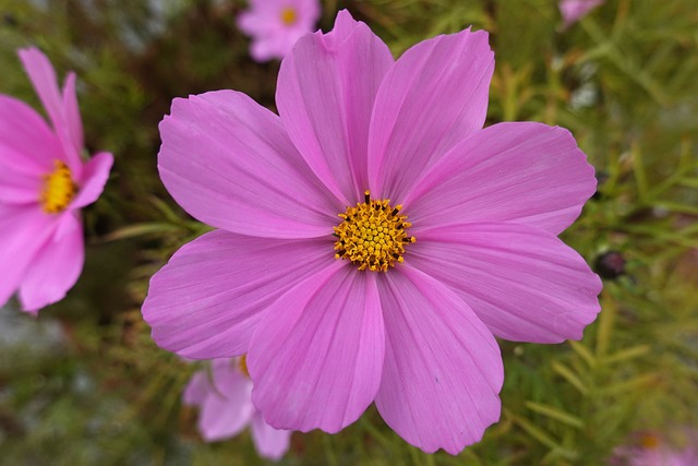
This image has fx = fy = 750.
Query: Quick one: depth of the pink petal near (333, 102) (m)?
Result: approx. 0.124 m
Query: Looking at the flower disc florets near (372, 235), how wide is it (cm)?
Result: approx. 1.4 cm
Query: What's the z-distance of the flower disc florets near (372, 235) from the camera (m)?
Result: approx. 0.134 m
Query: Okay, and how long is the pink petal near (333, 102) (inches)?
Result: approx. 1.2 in
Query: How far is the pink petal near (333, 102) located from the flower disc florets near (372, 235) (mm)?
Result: approx. 25 mm
